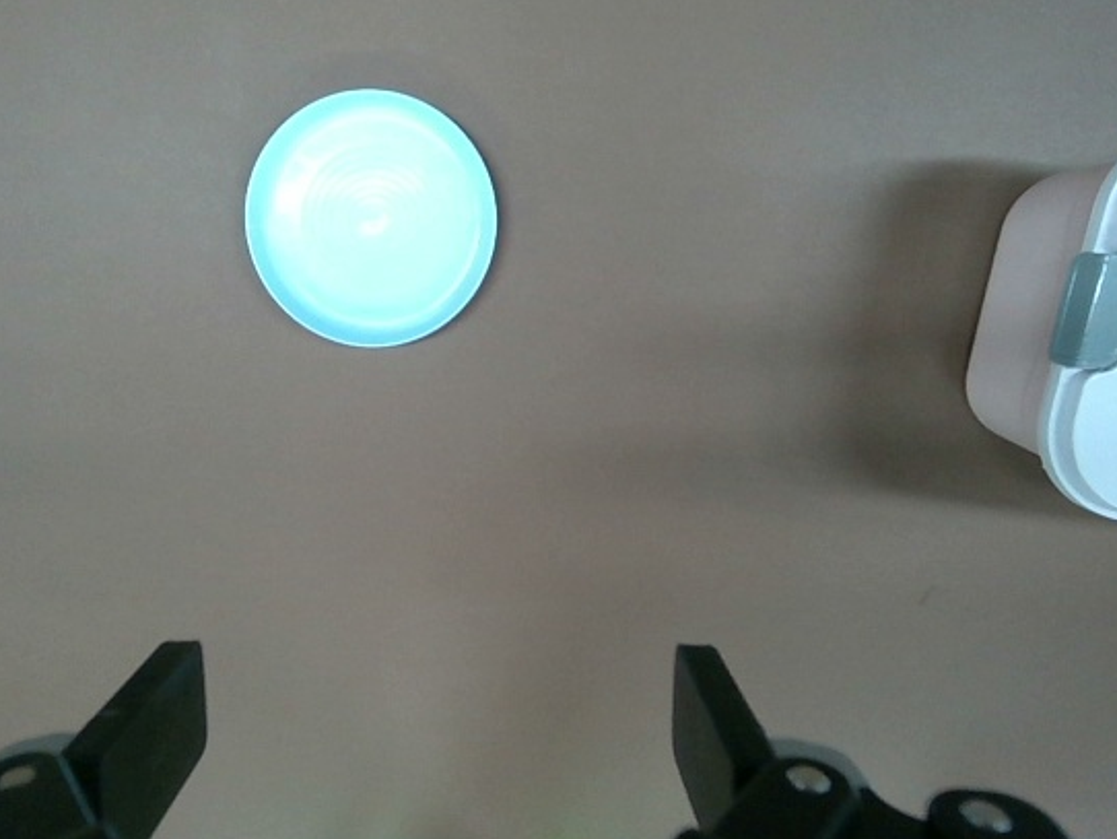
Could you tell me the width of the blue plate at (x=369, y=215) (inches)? Just about 7.3 in.
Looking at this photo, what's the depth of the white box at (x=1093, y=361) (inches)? Roughly 17.7 in from the viewpoint.
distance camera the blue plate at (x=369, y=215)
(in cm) I'd say 59.3 cm.
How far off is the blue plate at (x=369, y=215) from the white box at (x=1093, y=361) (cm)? ~46.9 cm
